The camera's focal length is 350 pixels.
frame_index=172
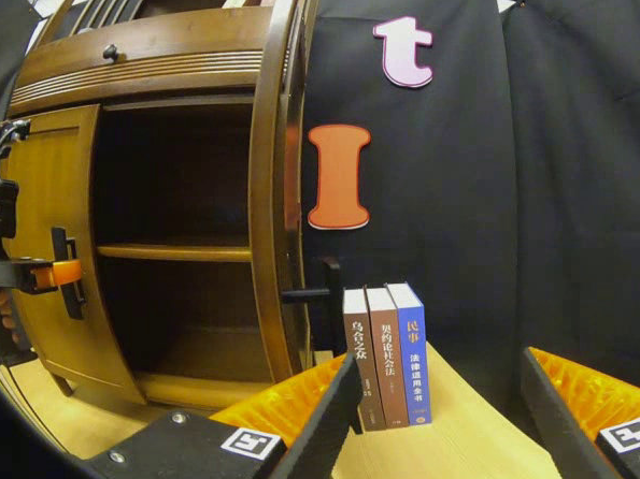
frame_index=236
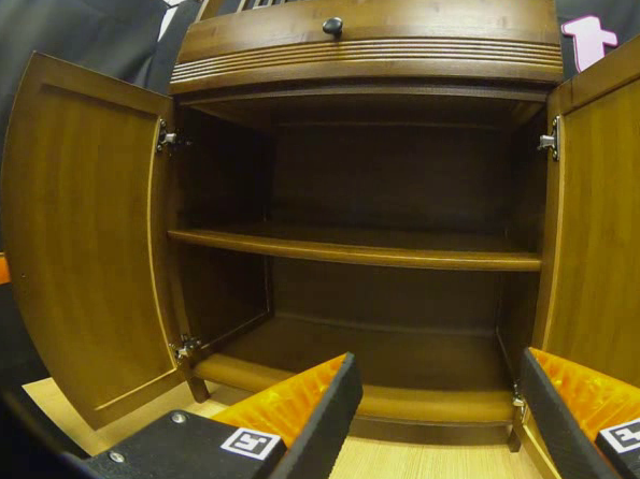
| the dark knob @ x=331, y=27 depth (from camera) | 37.5 cm. |
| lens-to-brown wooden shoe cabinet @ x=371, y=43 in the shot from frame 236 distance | 37.5 cm. |
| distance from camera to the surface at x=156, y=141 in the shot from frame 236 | 53.1 cm. |
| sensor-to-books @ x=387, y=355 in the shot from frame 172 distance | 55.8 cm. |
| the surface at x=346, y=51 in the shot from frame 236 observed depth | 38.8 cm. |
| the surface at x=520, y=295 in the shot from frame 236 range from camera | 51.4 cm. |
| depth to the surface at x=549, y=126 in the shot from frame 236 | 32.9 cm. |
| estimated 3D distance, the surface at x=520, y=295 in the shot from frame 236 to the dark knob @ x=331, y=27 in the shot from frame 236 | 56.6 cm. |
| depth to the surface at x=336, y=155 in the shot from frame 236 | 82.0 cm. |
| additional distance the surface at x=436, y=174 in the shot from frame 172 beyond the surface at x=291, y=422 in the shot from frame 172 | 91.6 cm. |
